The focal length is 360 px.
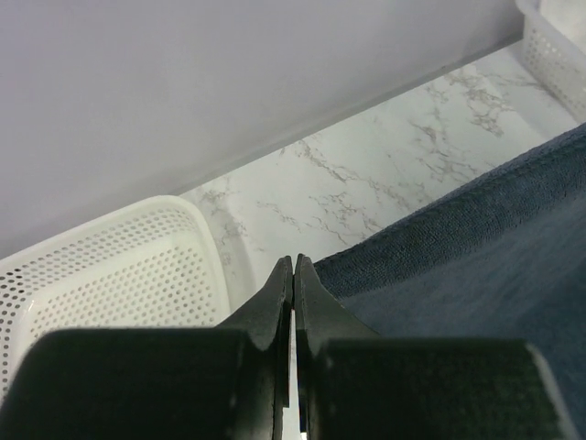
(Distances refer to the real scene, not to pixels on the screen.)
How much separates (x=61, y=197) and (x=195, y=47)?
0.942 ft

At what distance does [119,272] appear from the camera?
0.518 meters

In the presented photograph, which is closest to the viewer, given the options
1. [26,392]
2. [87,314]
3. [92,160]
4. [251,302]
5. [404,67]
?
[26,392]

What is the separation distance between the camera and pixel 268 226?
0.512m

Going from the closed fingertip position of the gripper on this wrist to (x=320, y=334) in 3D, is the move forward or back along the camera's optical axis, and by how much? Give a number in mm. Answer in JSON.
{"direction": "back", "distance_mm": 75}

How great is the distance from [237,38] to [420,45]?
0.280 metres

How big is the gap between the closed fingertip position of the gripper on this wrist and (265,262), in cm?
34.7

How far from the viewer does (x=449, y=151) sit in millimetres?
509

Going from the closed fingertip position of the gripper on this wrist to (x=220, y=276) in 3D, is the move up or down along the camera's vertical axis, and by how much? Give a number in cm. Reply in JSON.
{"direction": "down", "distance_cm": 4.3}

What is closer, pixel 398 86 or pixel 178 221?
pixel 178 221

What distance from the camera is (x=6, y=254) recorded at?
1.794 feet

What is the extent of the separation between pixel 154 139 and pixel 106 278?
215 millimetres

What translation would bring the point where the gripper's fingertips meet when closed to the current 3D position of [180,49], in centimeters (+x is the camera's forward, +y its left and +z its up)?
(23.4, 12.5, 20.4)

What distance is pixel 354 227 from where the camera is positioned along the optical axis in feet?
1.605

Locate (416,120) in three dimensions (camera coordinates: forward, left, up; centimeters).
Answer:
(53.9, -17.8, 15.2)

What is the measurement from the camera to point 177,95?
43.0 centimetres

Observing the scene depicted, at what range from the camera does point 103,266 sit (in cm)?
51.9

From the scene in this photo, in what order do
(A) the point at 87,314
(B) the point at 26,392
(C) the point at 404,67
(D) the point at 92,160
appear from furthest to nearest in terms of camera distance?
(C) the point at 404,67
(A) the point at 87,314
(D) the point at 92,160
(B) the point at 26,392

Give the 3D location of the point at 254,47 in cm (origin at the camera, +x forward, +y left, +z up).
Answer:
(41.6, 5.1, 20.3)

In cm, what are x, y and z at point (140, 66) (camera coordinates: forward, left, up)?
(38.1, 16.9, 16.6)

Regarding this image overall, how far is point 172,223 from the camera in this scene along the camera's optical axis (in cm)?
49.0

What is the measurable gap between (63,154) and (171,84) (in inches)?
6.37

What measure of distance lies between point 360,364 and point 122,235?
0.518 metres

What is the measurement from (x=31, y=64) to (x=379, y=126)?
0.431 metres

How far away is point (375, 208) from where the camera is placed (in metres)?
0.494

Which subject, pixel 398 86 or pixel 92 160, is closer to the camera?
pixel 92 160

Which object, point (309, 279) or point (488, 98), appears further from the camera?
point (488, 98)
